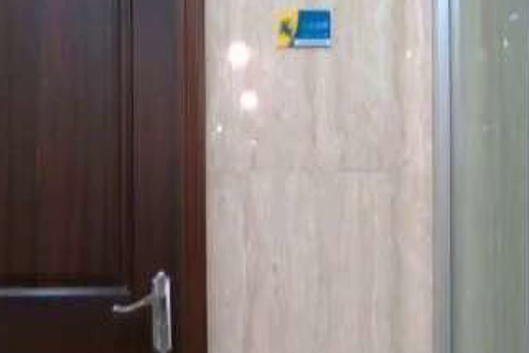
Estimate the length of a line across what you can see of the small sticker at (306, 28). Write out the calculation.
Physical size ≈ 11.7 cm
Endpoints: (279, 28), (332, 28)
Size in pixels = 332 - 279 = 53 px
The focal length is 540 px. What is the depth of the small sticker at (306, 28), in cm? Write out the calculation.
Depth = focal length * physical size / size in pixels = 540 * 11.7 / 53 = 119.2 cm
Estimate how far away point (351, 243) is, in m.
1.186
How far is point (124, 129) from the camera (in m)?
1.258
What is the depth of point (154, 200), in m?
1.260
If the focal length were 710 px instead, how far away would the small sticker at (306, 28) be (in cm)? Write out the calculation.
Depth = focal length * physical size / size in pixels = 710 * 11.7 / 53 = 156.7 cm
